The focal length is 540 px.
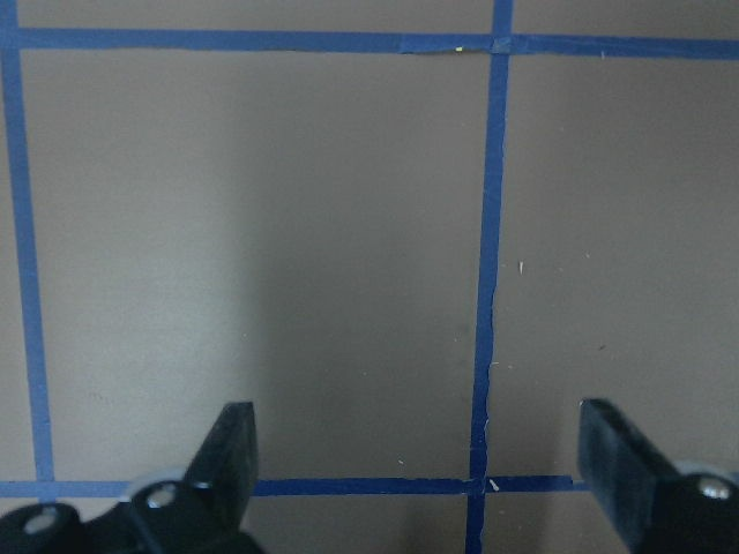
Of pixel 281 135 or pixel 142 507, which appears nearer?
pixel 142 507

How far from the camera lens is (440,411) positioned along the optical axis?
298 millimetres

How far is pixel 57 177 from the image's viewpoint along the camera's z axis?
10.72 inches

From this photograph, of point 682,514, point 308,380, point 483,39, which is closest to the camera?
point 682,514

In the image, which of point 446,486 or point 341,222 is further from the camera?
point 446,486

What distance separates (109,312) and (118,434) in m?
0.068

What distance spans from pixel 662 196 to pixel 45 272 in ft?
1.066

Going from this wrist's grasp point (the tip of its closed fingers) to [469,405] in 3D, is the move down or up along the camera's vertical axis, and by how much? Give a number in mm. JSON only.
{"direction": "down", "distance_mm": 33}

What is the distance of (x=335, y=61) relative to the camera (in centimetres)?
27.0

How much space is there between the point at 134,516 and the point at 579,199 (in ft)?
0.835

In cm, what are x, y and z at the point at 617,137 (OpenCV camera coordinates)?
(12.4, -7.1, 28.0)

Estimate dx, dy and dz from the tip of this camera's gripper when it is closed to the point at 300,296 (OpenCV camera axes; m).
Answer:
(-0.053, -0.028, 0.126)

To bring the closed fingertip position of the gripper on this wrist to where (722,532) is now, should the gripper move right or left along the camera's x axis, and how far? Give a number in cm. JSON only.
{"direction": "right", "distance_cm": 4.2}

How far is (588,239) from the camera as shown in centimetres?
28.7

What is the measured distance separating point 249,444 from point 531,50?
23.4 centimetres

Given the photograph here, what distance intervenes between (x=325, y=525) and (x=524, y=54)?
276mm

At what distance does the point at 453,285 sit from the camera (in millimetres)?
288

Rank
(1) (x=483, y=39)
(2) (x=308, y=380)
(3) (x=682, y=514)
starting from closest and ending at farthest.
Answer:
(3) (x=682, y=514)
(1) (x=483, y=39)
(2) (x=308, y=380)

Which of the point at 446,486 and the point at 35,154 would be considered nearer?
the point at 35,154

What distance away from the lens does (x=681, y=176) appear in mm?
284

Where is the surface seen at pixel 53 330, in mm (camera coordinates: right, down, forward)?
(-171, 29, 283)

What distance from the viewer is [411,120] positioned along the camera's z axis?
0.275 meters

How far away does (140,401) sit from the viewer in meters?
0.291

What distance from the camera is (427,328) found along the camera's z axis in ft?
0.954

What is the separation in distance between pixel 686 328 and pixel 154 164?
0.972 ft

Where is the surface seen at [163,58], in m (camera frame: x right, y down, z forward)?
(-0.107, -0.107, 0.266)

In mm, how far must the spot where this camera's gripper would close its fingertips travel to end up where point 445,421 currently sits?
148
